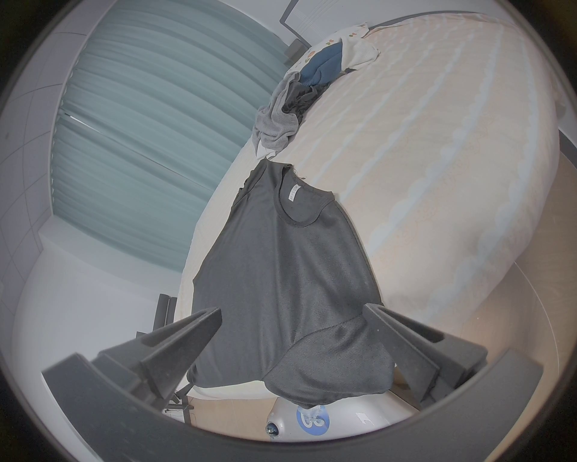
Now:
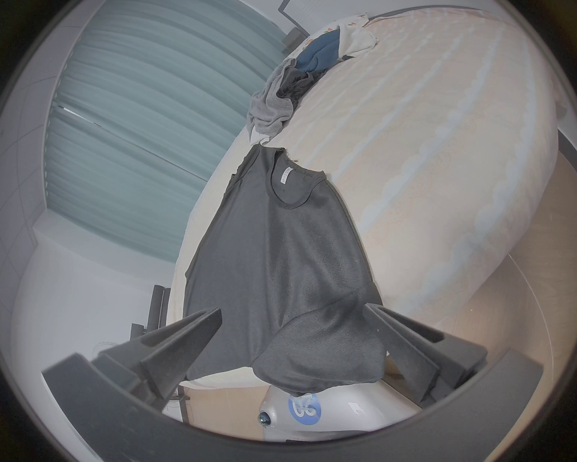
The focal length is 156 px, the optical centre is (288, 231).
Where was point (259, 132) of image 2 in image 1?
[266, 147]
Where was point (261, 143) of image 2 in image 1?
[267, 157]
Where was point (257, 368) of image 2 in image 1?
[269, 382]
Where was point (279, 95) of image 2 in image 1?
[284, 110]
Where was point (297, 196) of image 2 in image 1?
[306, 215]
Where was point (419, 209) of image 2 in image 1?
[425, 233]
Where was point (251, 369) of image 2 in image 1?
[262, 383]
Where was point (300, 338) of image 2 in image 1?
[312, 354]
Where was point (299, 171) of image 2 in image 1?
[306, 189]
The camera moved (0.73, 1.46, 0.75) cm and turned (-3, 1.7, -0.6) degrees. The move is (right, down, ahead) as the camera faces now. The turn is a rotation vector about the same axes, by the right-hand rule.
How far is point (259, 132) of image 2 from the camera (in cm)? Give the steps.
In image 1: (266, 147)
Lens distortion: too large to triangulate
Depth ≈ 41.1 cm
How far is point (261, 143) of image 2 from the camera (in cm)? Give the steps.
In image 1: (267, 157)
Lens distortion: too large to triangulate
Depth ≈ 44.3 cm
